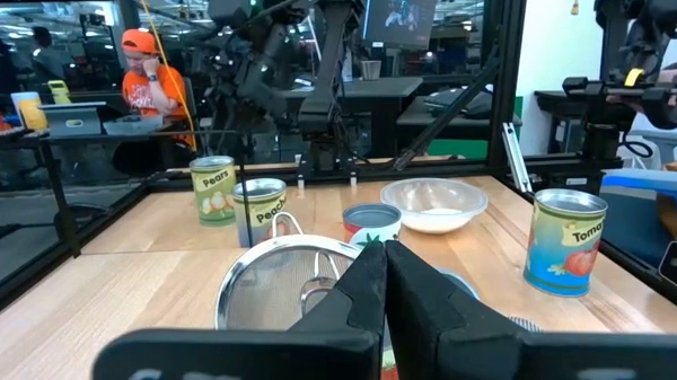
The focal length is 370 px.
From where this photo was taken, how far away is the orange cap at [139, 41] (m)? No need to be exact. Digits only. 2.2
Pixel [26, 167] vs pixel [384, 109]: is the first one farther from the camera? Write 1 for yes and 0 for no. 1
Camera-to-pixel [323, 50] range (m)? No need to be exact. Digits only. 0.7
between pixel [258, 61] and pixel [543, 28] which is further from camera pixel [543, 28]
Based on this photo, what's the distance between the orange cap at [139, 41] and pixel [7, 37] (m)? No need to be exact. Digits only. 2.1
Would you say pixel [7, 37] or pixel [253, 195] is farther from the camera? pixel [7, 37]
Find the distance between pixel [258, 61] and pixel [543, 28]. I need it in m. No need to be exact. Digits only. 3.1
